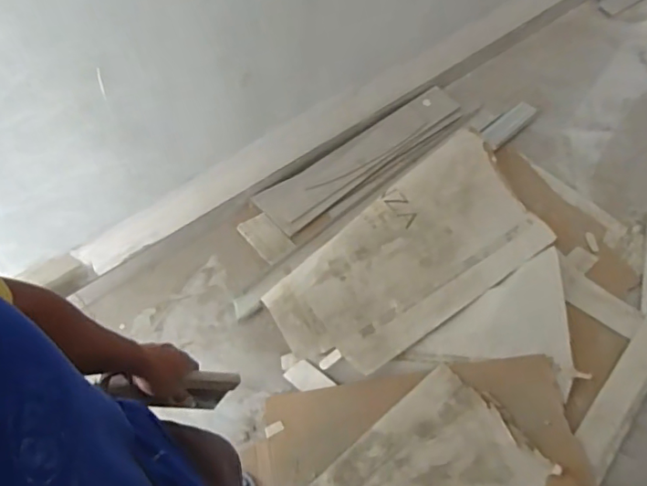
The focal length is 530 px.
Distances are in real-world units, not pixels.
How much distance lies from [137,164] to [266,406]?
72.6 centimetres

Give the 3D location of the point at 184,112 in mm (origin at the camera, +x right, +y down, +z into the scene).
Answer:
(-338, -317, 1276)

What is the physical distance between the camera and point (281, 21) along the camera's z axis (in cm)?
124.4

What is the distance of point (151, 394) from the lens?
2.299ft

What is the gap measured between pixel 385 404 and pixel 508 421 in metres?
0.319

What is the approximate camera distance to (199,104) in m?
1.288

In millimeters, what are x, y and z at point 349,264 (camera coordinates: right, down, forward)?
(69, 59, 1466)

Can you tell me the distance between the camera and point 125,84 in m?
1.104

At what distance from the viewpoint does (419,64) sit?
1.822 m

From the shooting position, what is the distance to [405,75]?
181.7 centimetres

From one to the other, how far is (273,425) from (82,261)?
677mm

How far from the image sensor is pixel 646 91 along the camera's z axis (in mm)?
2229

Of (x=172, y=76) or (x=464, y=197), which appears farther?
(x=464, y=197)

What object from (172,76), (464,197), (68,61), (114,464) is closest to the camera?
(114,464)

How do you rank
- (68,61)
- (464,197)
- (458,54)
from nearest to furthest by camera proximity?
(68,61) < (464,197) < (458,54)

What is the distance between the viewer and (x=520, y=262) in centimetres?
162.1

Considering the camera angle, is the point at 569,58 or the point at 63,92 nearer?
the point at 63,92

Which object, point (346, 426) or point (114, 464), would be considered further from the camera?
point (346, 426)

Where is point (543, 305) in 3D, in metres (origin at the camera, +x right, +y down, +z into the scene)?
(0.632, 0.180, 1.570)

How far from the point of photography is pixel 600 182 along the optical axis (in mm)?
1956

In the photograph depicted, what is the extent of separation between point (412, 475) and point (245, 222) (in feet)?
2.926

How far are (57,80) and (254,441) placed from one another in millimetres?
991

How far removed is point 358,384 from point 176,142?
796 millimetres
